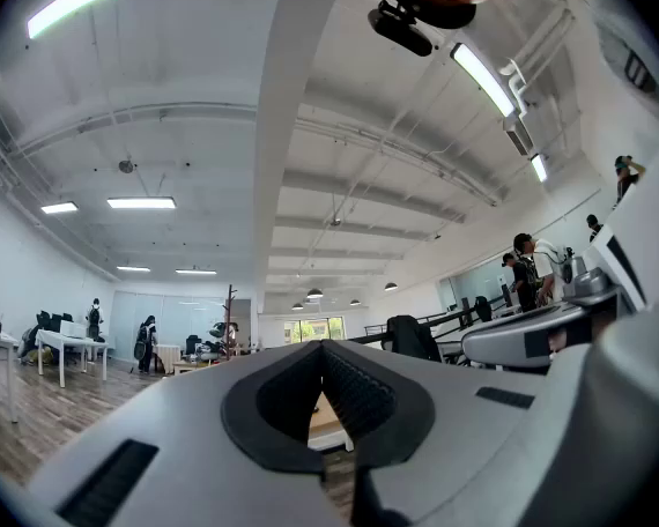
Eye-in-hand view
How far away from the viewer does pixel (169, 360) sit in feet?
About 11.1 feet from the camera.
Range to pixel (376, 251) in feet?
I'd say 22.0 feet.
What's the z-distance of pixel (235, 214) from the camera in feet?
Its depth is about 11.7 feet.
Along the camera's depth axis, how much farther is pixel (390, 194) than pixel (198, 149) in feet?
It's 5.6 feet farther away.
